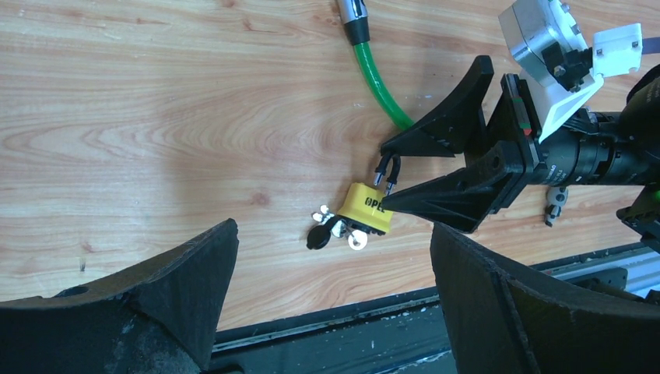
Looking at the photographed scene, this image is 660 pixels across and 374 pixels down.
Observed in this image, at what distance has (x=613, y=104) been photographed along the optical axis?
47.4 cm

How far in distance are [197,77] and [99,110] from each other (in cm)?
7.1

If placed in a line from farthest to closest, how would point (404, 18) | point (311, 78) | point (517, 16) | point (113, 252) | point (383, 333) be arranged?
point (383, 333), point (404, 18), point (311, 78), point (113, 252), point (517, 16)

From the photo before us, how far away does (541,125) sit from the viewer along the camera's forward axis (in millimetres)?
211

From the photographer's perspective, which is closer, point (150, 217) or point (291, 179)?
point (150, 217)

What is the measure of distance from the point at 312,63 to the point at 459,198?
168 millimetres

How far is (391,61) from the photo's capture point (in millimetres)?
322

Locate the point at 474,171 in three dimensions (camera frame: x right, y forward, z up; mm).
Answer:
(96, 234, 13)

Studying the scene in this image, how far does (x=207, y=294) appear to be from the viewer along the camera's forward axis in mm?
114

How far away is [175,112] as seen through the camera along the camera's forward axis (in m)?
0.255

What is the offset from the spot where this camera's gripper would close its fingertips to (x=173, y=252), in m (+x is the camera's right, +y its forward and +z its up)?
(-0.049, -0.045, -0.002)

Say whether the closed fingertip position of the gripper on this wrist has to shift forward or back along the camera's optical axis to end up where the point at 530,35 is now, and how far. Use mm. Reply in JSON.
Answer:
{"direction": "forward", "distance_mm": 31}

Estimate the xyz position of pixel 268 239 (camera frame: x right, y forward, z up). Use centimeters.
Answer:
(-6.0, 30.0, -4.4)

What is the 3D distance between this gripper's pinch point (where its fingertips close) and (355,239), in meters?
0.174

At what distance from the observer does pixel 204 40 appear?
255mm

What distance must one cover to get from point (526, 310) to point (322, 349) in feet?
0.987

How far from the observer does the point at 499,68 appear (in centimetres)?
37.8

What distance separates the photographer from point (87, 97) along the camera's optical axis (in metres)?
0.231

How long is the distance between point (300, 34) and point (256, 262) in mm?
200

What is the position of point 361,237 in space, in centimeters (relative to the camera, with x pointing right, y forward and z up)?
(2.4, 31.9, -4.5)

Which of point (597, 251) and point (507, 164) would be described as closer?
point (507, 164)

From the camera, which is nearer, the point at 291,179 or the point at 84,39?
the point at 84,39

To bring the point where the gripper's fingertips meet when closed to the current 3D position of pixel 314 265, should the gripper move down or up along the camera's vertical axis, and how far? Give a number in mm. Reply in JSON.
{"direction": "down", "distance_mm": 54}

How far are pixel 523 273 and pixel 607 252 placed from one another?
22.89 inches

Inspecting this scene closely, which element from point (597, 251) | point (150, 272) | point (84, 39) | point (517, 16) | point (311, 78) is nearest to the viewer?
point (150, 272)

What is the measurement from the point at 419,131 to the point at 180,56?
200mm

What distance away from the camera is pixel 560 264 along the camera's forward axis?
481mm
